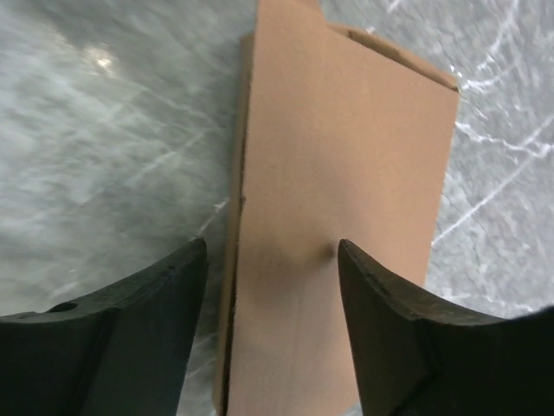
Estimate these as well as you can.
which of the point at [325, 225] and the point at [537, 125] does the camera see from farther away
point at [537, 125]
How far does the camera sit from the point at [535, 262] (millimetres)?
385
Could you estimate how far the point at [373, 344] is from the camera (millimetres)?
93
